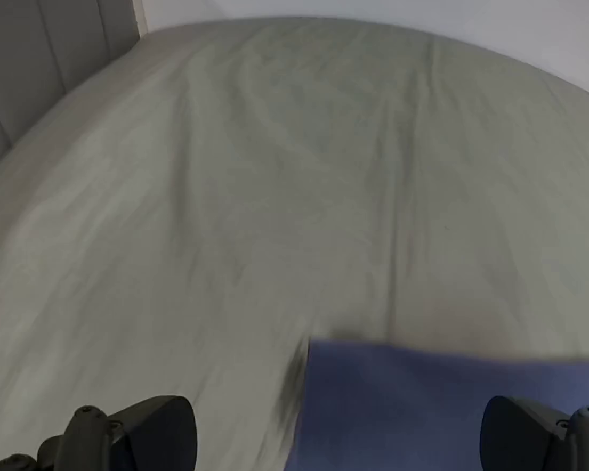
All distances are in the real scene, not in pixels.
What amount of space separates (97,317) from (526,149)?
44.5 centimetres

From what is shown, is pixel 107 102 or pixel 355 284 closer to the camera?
pixel 355 284

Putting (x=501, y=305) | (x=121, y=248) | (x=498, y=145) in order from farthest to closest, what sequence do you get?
(x=498, y=145), (x=121, y=248), (x=501, y=305)

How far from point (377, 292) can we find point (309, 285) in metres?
0.04

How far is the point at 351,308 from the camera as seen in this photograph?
0.553ft

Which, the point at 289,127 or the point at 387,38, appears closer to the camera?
the point at 289,127

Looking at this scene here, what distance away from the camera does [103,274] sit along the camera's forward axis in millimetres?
189

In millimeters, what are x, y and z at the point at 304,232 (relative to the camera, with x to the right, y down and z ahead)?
(7, -2, 204)

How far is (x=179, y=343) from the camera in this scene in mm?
158

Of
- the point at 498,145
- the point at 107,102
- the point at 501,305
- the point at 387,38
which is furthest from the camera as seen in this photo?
the point at 387,38

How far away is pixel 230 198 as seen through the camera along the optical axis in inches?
8.90

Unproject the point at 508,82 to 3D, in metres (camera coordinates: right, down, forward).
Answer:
(0.381, -0.299, 0.422)

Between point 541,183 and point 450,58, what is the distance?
0.36 metres

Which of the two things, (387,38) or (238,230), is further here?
(387,38)

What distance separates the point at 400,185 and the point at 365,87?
184mm

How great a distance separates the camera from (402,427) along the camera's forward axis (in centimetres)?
12.4

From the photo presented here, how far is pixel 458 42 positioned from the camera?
0.55 meters

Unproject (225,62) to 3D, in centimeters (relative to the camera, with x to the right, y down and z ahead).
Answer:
(-11.0, -26.2, 41.1)

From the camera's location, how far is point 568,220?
21.1cm

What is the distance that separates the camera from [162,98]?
345 millimetres

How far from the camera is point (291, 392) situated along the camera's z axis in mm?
141

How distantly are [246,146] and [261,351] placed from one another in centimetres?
18.3

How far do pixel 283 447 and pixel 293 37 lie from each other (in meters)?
0.59
